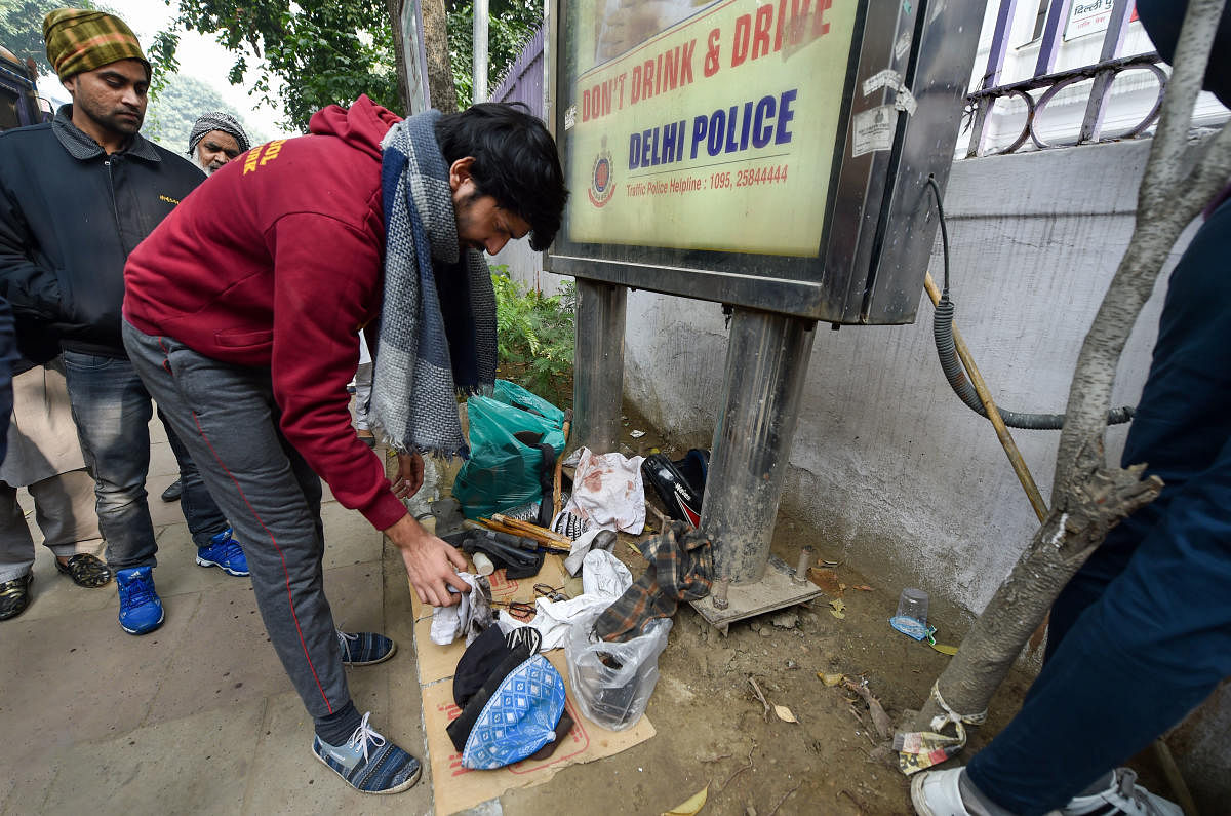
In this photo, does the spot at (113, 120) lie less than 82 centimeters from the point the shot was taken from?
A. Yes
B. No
B
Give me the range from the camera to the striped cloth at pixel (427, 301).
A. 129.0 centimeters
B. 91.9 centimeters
A
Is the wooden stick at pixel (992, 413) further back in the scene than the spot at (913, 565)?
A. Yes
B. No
B
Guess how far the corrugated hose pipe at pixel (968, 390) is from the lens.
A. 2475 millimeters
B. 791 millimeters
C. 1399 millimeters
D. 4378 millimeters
C
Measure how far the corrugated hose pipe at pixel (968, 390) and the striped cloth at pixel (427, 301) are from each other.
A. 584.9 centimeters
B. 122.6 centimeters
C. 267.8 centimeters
B
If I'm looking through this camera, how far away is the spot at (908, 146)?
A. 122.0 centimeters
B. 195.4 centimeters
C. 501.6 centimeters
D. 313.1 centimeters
A
